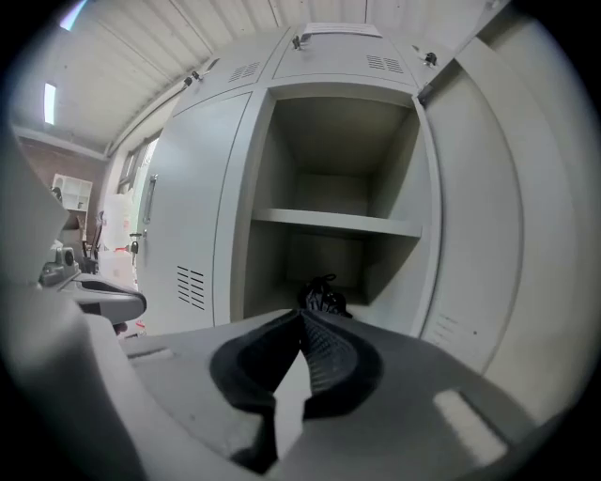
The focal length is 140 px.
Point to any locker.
<329, 223>
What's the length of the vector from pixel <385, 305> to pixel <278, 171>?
15.8 inches
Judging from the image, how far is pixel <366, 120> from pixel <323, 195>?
13.5 inches
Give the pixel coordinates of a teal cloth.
not in this picture
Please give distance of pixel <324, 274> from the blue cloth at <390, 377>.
no blue cloth visible
